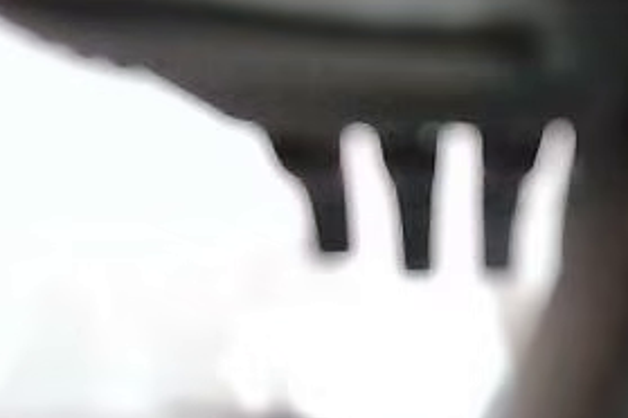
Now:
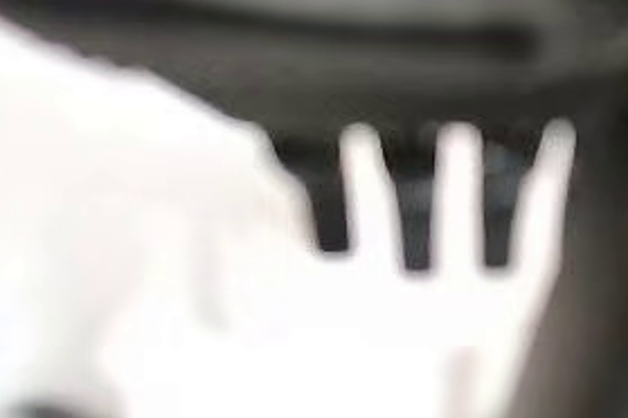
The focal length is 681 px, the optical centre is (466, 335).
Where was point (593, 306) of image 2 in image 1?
on the gripper
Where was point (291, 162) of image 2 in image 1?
on the gripper
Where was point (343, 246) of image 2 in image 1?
on the gripper
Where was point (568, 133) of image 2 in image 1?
on the gripper
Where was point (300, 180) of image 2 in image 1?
on the gripper
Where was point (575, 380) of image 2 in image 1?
on the gripper
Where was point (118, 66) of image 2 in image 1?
on the gripper
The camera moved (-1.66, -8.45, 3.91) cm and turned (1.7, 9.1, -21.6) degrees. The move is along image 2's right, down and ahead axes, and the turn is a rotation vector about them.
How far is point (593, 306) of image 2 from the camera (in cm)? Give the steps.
In image 1: it moves with the camera, so can't triangulate
Depth by eye ≈ 6.4 cm
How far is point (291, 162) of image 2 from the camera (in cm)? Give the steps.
In image 1: it moves with the camera, so can't triangulate
Depth by eye ≈ 14.3 cm
